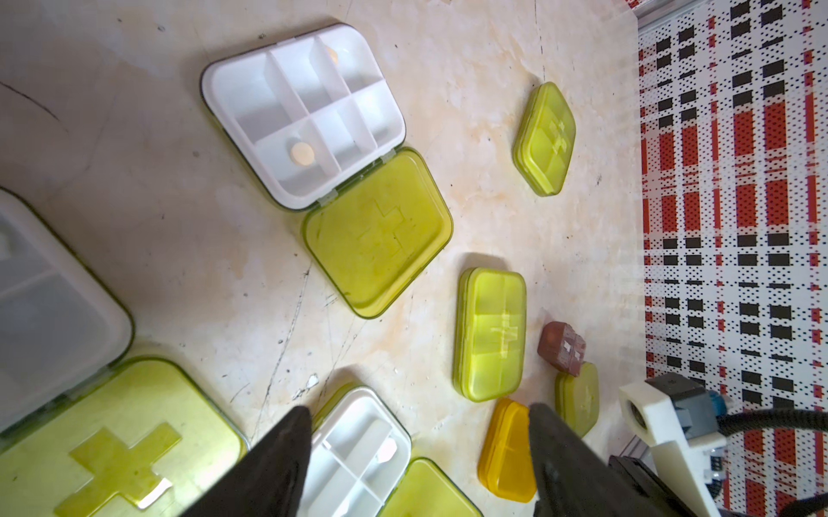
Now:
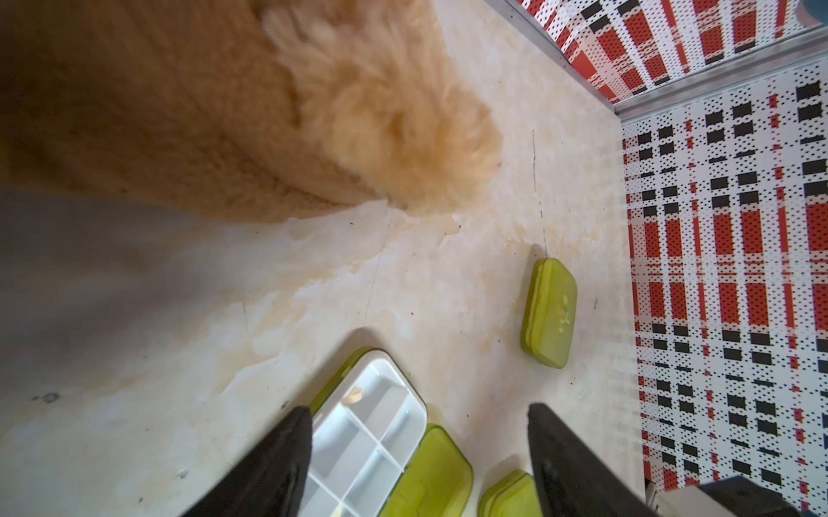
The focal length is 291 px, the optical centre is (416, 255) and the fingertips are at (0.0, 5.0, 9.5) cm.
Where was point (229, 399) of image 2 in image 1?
out of view
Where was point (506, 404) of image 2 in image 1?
[494, 204]
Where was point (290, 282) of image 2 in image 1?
out of view
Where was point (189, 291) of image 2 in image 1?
out of view
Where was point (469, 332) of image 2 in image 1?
[457, 108]
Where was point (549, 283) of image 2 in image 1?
[545, 102]
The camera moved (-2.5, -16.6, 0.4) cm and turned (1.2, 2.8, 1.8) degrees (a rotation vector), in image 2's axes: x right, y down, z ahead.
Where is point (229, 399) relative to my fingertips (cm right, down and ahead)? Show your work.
Match in image 1: out of view, so can't triangulate
Depth: about 12.7 cm
Right of the camera: about -8.2 cm
Down from the camera: about 5.9 cm
Offset = (right, down, depth) - fingertips = (-8.2, 5.9, 12.7) - (0.0, 5.0, 9.5) = (-8.2, 0.9, 3.2) cm
Would closing now pinch that exact spot? no
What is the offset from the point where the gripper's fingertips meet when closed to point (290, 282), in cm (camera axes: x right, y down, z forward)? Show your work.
Match in image 1: out of view, so can't triangulate
Depth: about 14.6 cm
Right of the camera = (x - centre x) * depth / focal length = (290 - 416) * 14.6 / 291 = -6.3 cm
Down from the camera = (y - centre y) * depth / focal length = (282 - 255) * 14.6 / 291 = 1.4 cm
Offset = (right, down, depth) - fingertips = (-6.3, 1.4, 14.6) - (0.0, 5.0, 9.5) = (-6.3, -3.6, 5.1) cm
Would closing now pinch that exact spot? no
